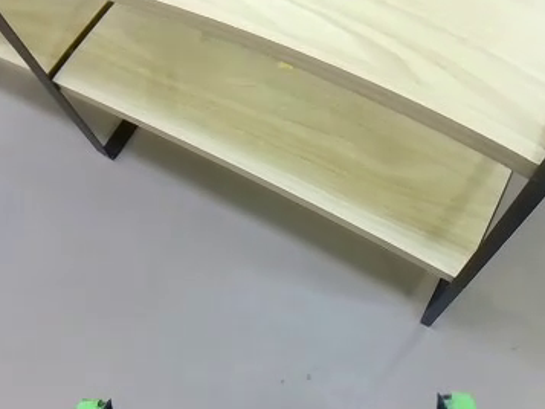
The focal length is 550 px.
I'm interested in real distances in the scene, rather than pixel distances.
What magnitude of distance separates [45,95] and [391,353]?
0.532 m

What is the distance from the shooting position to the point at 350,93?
1.452 ft

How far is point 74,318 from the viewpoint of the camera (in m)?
0.560

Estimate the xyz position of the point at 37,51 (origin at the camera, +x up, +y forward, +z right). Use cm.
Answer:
(15.7, 50.1, -22.9)

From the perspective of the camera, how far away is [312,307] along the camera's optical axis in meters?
0.539

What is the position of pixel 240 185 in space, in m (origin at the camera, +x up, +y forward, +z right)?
(0.021, 0.597, -0.034)

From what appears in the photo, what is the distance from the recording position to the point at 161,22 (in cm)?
49.5

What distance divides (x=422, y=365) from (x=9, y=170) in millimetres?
533

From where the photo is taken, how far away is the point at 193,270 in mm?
566

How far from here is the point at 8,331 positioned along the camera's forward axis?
0.562m

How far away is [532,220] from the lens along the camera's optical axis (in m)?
0.548

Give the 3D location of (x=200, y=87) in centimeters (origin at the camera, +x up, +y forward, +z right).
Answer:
(10.0, 46.0, -6.0)

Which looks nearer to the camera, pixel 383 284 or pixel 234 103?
pixel 234 103

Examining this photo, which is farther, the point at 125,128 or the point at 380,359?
the point at 125,128

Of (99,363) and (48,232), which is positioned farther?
(48,232)

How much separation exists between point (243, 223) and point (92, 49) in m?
0.235

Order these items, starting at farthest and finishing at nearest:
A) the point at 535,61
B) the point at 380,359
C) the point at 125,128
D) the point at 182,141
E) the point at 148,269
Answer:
the point at 125,128 → the point at 148,269 → the point at 380,359 → the point at 182,141 → the point at 535,61

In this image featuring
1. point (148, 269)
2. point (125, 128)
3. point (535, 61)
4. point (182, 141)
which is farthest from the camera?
point (125, 128)

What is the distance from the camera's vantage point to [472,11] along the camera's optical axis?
0.804 feet

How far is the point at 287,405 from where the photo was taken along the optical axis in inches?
19.89

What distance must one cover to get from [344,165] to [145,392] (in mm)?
303

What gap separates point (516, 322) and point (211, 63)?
0.383 m

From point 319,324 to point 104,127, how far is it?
347mm
